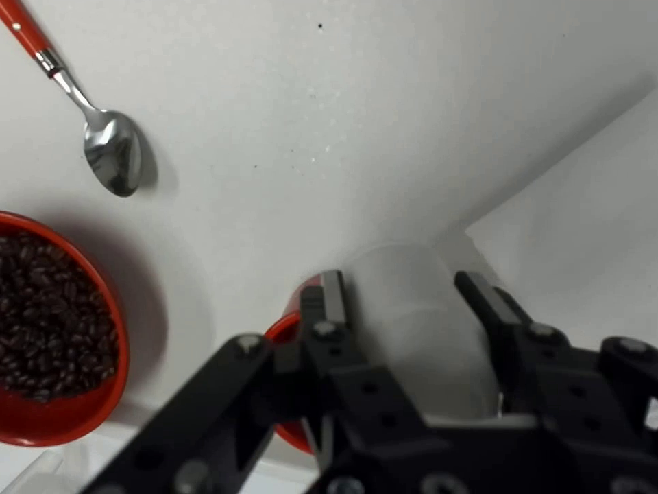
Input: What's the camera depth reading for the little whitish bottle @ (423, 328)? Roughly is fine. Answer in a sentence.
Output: From where the picture was taken, the little whitish bottle @ (423, 328) is about 13 centimeters away.
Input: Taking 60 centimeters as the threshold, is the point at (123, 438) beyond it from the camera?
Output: No
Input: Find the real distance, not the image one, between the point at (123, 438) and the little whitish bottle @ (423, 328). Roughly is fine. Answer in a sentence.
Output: Taking depth into account, the point at (123, 438) and the little whitish bottle @ (423, 328) are 31 centimeters apart.
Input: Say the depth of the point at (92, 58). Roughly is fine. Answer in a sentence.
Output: The distance between the lens and the point at (92, 58) is 31 centimeters.
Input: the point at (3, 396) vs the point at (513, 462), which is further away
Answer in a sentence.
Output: Of the point at (3, 396) and the point at (513, 462), the one farther from the camera is the point at (3, 396).
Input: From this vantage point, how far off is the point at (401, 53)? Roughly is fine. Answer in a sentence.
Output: The camera is separated from the point at (401, 53) by 30 centimeters.
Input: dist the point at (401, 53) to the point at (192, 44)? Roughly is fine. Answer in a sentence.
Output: A straight line from the point at (401, 53) to the point at (192, 44) would be 13 centimeters long.
